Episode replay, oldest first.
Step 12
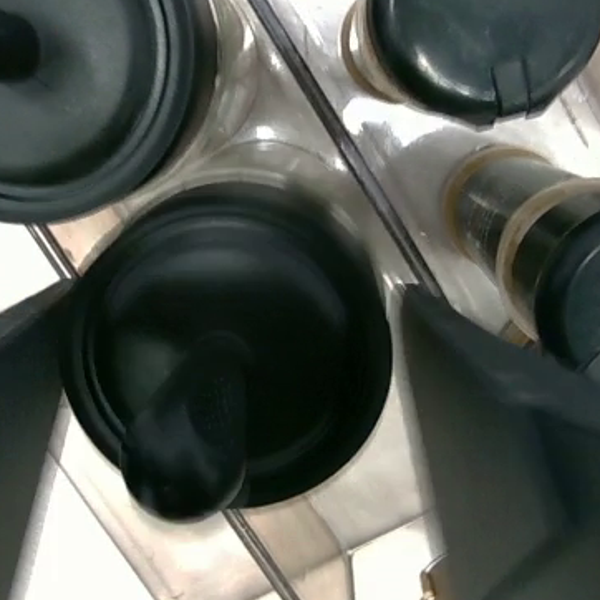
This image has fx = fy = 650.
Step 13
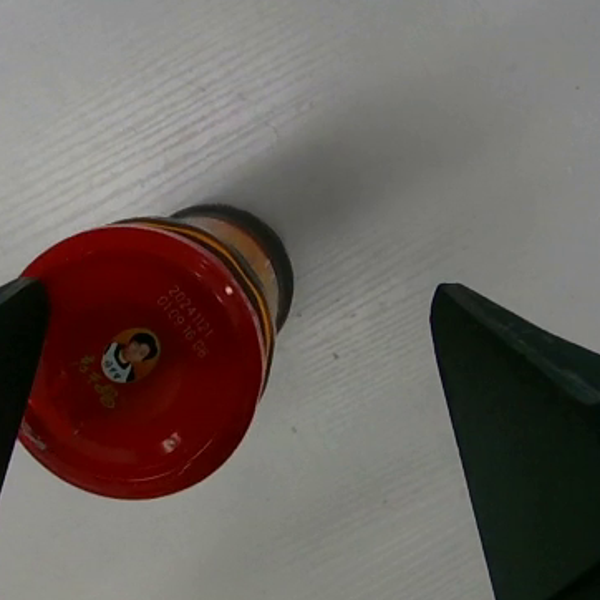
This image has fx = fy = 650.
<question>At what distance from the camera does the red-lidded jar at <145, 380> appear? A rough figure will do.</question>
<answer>6 in</answer>
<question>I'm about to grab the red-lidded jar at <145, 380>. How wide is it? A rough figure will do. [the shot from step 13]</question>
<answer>2 in</answer>
